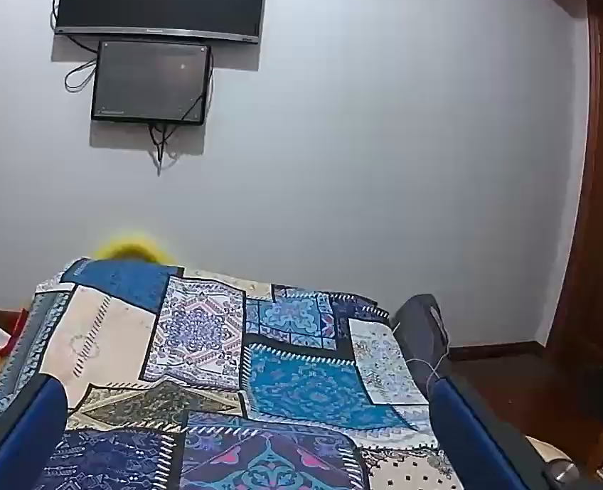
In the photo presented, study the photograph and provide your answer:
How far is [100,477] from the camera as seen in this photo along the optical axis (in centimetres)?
34.7

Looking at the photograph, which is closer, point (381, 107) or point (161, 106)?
point (161, 106)

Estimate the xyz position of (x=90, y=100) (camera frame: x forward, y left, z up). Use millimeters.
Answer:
(1370, 739, 524)

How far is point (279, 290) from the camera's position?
100.6cm

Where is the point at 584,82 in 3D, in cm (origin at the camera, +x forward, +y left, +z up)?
(192.4, -159.0, 88.4)

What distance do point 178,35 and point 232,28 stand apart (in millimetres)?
189

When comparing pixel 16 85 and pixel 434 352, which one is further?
pixel 434 352

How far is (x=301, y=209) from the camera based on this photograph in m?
1.667

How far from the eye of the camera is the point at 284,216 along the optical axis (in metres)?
1.657

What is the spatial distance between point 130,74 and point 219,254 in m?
0.737

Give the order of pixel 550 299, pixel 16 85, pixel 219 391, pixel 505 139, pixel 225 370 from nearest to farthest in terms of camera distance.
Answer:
1. pixel 219 391
2. pixel 225 370
3. pixel 16 85
4. pixel 505 139
5. pixel 550 299

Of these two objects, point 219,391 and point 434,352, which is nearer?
point 219,391

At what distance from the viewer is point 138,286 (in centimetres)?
84.6

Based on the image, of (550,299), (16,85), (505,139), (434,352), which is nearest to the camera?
(16,85)

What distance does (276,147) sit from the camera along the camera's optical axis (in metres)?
1.588

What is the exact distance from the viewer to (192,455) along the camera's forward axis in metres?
0.412

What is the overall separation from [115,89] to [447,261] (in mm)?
1527

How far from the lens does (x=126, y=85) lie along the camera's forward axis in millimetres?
1324

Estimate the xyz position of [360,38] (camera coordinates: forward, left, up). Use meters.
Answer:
(1.570, -0.249, 0.806)

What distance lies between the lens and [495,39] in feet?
5.651

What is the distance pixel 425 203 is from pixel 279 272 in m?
0.682

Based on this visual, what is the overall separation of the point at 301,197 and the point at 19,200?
3.523 feet

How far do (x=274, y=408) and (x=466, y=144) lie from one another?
1.568m
